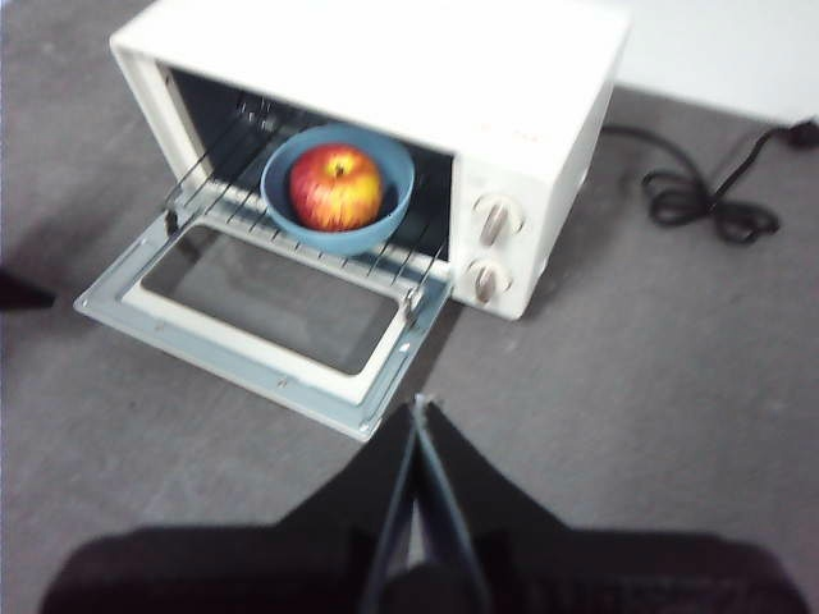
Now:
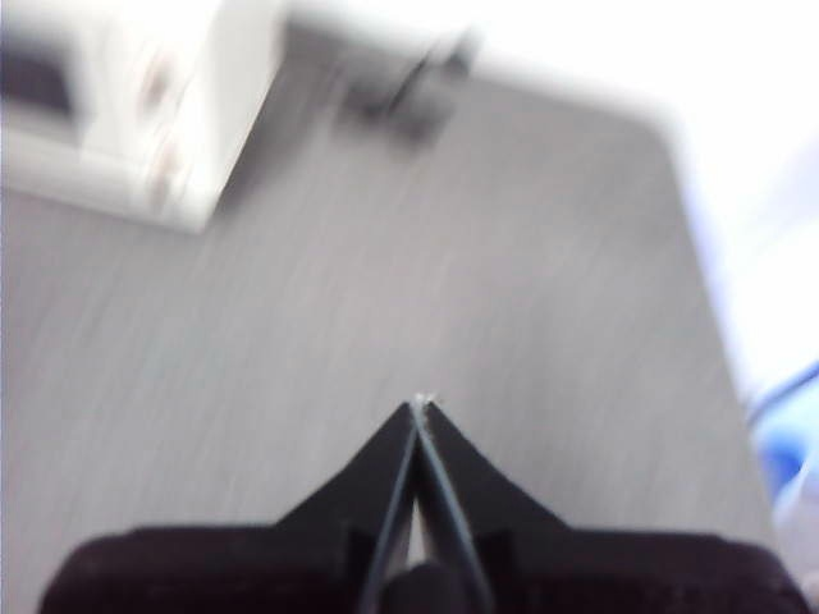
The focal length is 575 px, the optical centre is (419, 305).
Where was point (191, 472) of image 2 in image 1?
hidden
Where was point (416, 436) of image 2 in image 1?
on the gripper
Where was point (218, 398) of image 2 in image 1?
hidden
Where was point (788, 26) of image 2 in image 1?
out of view
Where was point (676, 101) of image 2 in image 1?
out of view
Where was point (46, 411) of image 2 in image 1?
hidden
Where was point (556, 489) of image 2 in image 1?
out of view
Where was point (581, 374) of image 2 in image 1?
out of view
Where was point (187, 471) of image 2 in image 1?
hidden
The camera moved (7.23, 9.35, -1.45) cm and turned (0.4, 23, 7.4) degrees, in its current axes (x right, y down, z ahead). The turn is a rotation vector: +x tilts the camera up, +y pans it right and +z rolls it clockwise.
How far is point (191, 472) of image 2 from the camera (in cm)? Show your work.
Same point in image 1: hidden, so can't triangulate
Estimated depth ~ 42.4 cm
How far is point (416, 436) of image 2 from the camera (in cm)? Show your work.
Same point in image 1: it moves with the camera, so can't triangulate
Estimated depth ~ 10.9 cm
